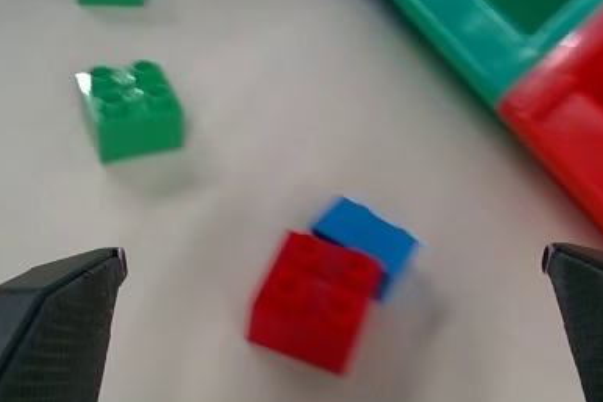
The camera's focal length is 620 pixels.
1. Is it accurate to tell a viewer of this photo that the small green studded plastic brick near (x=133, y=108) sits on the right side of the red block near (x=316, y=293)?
no
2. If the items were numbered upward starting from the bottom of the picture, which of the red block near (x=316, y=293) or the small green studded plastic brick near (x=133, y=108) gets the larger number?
the small green studded plastic brick
